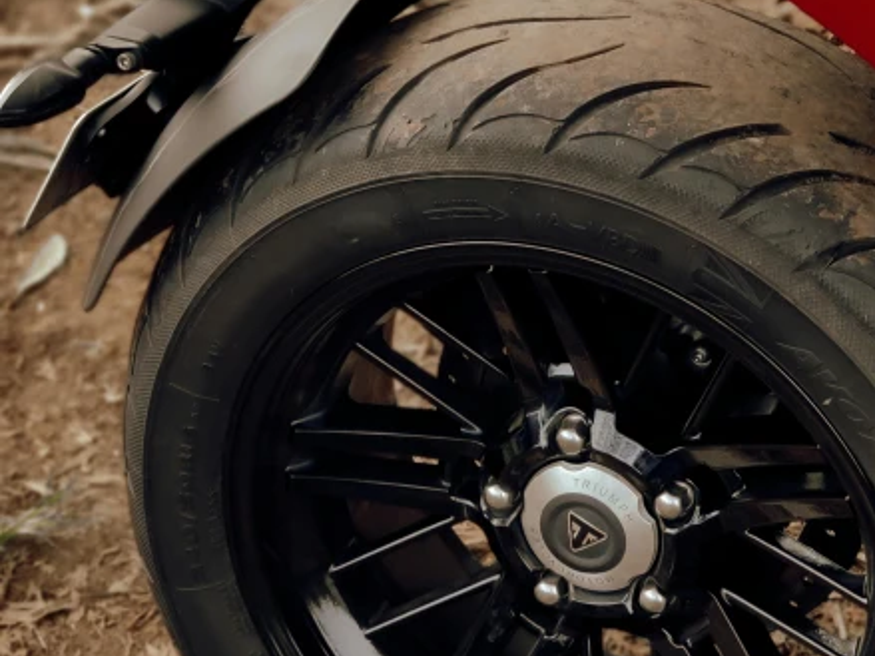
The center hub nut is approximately 0.08 m in width.
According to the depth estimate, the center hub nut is 1.43 m from the camera.
